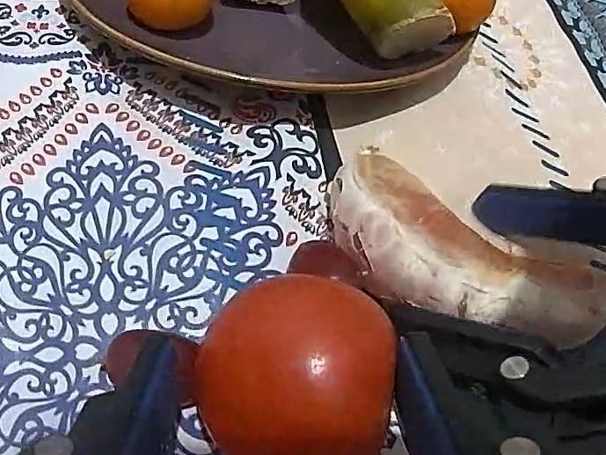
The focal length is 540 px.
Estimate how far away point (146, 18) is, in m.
0.18
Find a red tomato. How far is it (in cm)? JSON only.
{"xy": [296, 379], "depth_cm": 10.3}
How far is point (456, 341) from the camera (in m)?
0.13
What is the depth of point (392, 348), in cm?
11.2
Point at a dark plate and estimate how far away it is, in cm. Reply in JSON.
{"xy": [288, 55], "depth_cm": 20.4}
